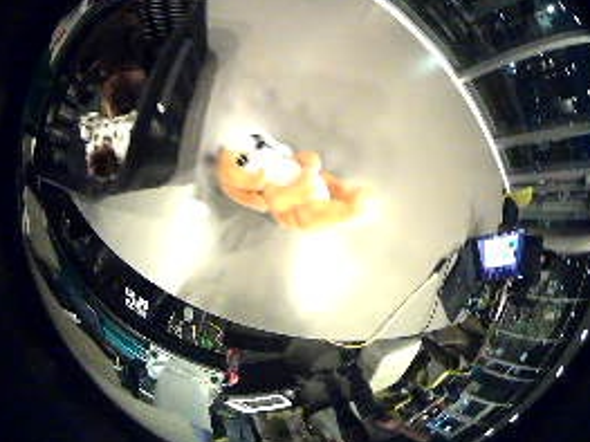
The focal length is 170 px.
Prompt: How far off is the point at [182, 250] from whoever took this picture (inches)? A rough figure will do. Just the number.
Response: 10

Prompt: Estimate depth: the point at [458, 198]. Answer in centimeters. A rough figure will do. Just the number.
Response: 40

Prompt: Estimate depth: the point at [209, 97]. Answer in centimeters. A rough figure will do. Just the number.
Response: 21

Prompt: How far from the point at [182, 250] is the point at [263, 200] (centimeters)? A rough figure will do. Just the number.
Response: 16

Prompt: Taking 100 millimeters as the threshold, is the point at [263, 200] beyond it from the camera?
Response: Yes

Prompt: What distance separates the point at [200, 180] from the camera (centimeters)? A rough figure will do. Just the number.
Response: 24

